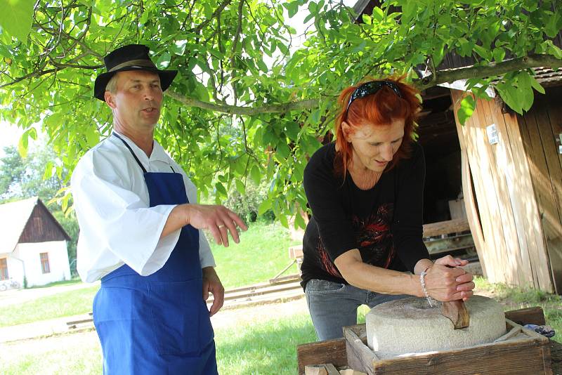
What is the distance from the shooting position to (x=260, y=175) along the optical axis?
3.85m

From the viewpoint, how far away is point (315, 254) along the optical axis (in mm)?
2537

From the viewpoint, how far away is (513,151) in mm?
6910

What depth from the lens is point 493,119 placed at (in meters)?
7.24

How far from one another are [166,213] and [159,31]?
6.32 feet

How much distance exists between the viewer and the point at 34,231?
33.4 m

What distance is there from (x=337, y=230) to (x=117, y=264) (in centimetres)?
85

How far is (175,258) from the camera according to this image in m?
2.24

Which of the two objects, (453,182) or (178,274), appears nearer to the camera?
(178,274)

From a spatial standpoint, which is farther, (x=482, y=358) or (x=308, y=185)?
(x=308, y=185)

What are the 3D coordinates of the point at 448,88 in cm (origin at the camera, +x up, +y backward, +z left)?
(136, -766, -229)

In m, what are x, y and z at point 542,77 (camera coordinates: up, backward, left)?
(1.14, -5.81, -2.71)

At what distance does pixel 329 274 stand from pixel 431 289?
2.46ft

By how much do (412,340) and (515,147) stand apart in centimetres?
575

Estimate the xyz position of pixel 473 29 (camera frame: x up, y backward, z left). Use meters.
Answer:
(0.82, -2.90, -1.00)

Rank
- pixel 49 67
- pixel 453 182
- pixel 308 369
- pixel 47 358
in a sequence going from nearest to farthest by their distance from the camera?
pixel 308 369 < pixel 49 67 < pixel 47 358 < pixel 453 182

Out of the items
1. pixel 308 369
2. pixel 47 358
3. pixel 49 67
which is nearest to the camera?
pixel 308 369

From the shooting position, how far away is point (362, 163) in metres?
2.30

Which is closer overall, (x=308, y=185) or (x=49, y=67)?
(x=308, y=185)

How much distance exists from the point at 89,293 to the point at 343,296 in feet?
55.2

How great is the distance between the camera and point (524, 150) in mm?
6566

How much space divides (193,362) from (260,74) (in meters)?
1.84

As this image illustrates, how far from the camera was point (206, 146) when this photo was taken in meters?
4.15
